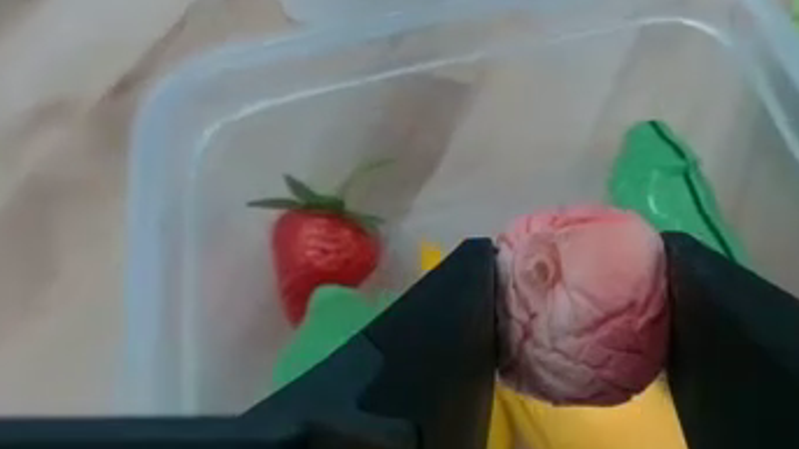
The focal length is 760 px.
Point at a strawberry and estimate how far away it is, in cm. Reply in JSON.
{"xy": [327, 245], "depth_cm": 20.3}
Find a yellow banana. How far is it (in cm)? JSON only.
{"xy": [606, 447], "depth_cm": 16.6}
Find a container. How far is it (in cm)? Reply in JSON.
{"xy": [453, 115], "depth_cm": 27.0}
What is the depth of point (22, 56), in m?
0.29
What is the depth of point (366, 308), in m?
0.19
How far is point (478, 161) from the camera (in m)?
0.26
